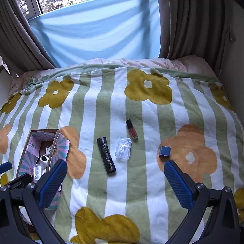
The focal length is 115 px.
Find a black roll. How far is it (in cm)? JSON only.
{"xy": [106, 155], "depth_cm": 43.0}
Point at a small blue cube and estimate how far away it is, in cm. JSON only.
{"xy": [165, 151], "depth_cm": 39.3}
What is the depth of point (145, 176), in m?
0.385
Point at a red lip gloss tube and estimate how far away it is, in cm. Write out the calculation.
Position in the image: (131, 129)
Opposite edges: (127, 119), (136, 141)
Size in the image = √((136 − 127)² + (141 − 119)²) = 24 px
Actual size ≈ 9.5 cm
Distance from the camera = focal length × actual size / size in the image = 115 × 9.5 / 24 = 45.5 cm
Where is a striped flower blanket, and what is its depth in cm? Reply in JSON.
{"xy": [106, 105], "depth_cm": 52.8}
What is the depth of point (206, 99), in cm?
42.7
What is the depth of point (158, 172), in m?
0.383
